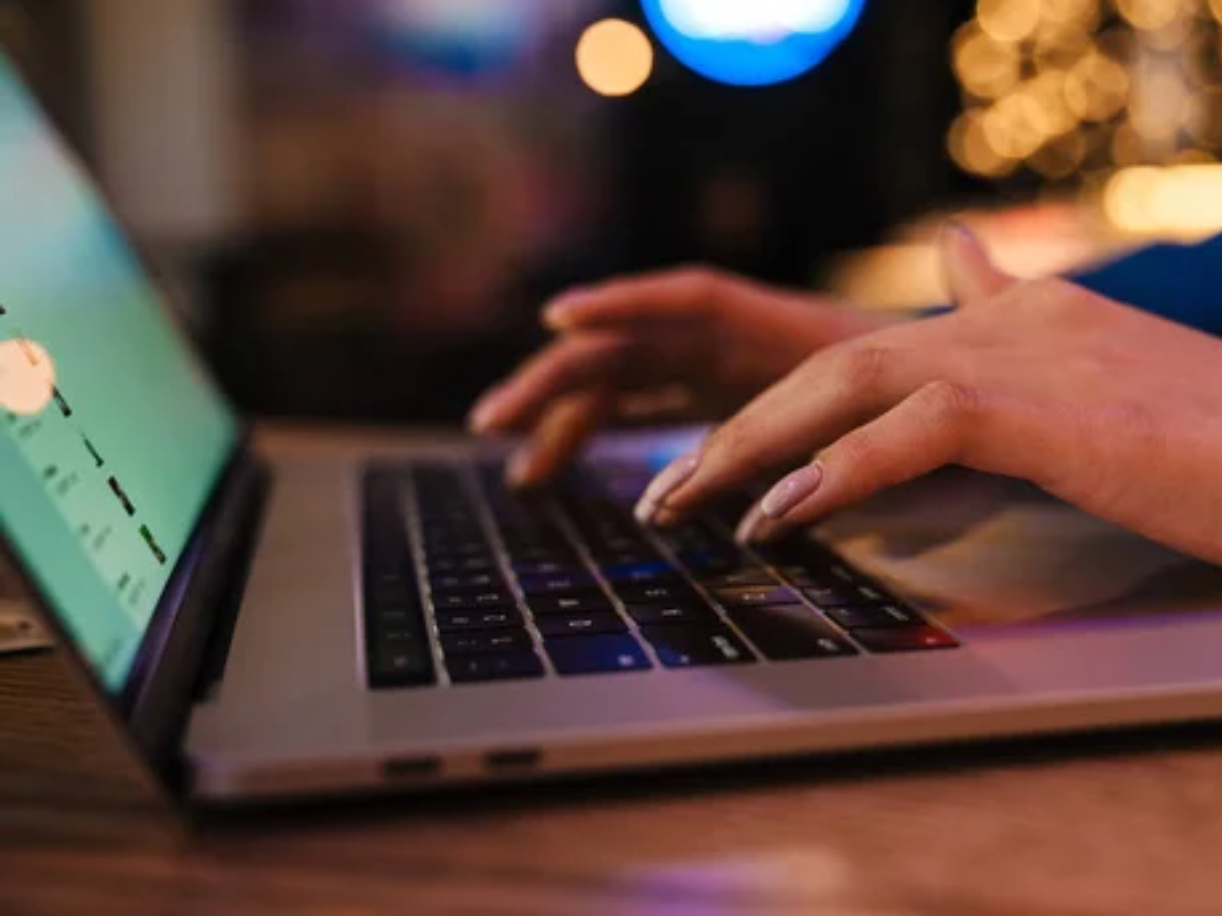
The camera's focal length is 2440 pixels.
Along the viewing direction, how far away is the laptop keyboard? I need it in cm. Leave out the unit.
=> 49.7
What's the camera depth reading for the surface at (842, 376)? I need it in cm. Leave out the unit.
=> 50.5
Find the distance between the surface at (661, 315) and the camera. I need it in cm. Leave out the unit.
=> 68.7
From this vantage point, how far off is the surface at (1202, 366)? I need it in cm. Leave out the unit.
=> 52.4
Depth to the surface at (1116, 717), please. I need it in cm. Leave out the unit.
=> 42.4
